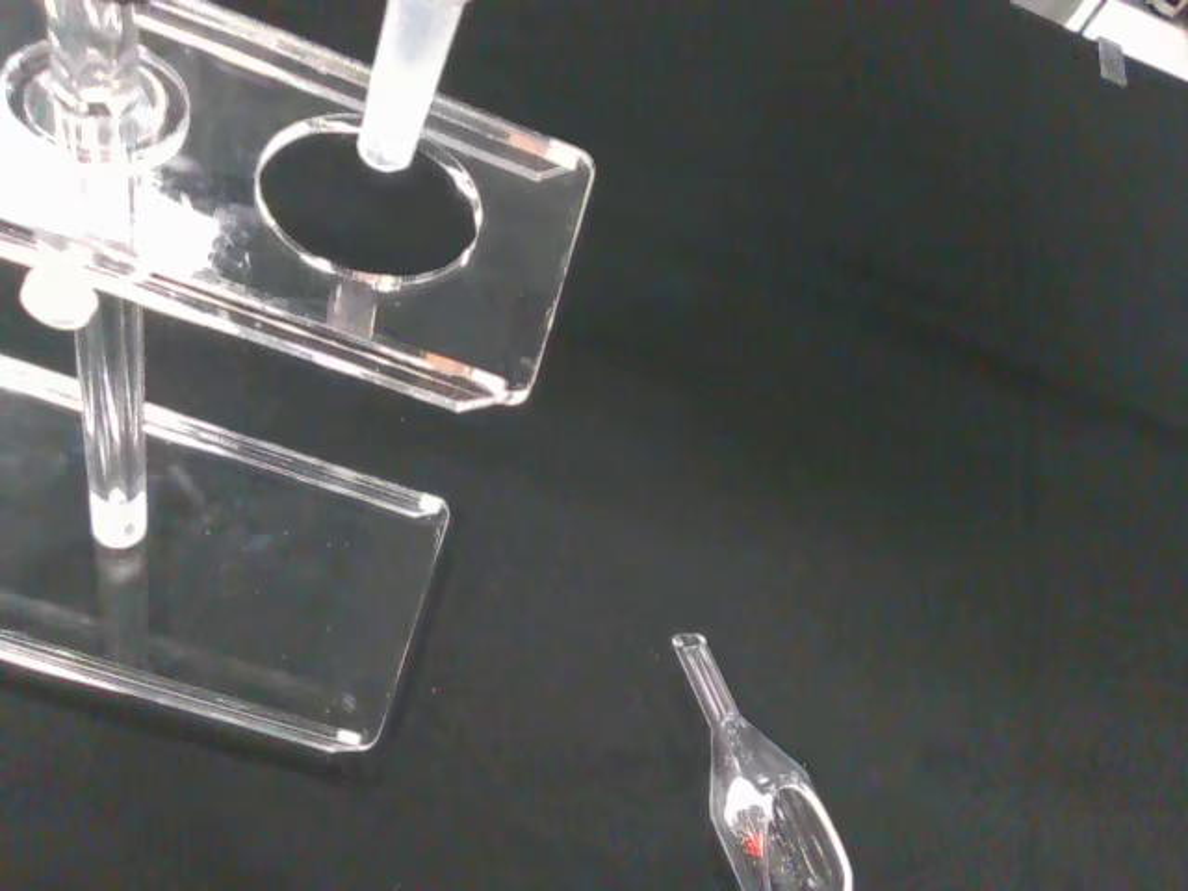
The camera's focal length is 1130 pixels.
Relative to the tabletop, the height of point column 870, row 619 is 0 mm.
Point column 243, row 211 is 185 mm above the tabletop.
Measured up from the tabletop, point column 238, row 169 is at 185 mm.
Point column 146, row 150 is 185 mm above the tabletop.
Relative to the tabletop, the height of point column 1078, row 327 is 0 mm.
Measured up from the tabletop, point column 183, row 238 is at 185 mm.
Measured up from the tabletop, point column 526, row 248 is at 188 mm.
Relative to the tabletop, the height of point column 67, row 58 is 194 mm.
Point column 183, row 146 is 185 mm above the tabletop.
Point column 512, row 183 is 188 mm above the tabletop.
